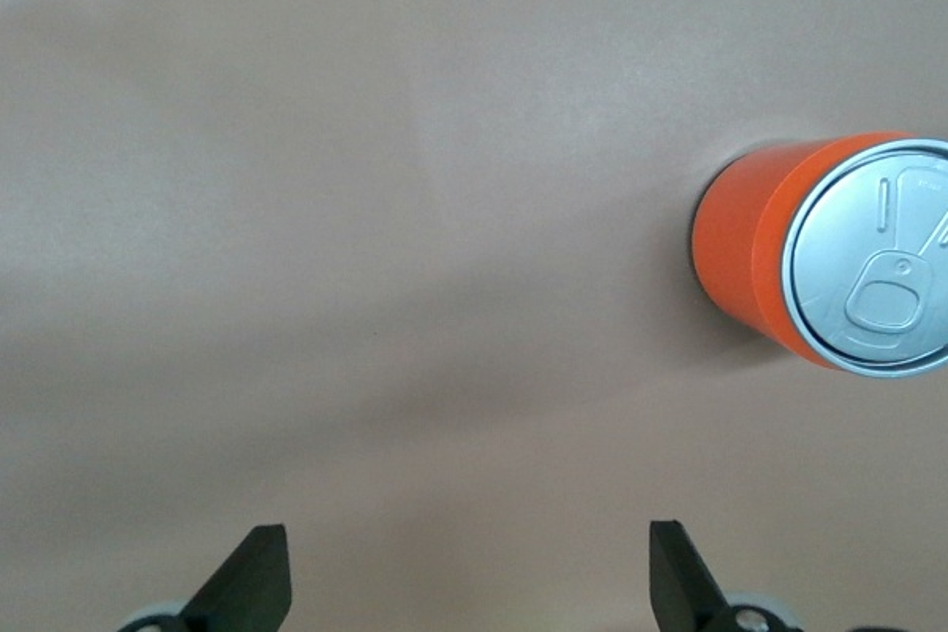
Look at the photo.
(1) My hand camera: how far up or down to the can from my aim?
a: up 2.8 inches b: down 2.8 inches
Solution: a: up 2.8 inches
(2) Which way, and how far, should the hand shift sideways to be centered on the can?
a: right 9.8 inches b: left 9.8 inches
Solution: a: right 9.8 inches
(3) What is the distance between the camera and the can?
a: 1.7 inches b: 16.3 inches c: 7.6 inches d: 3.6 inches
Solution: b: 16.3 inches
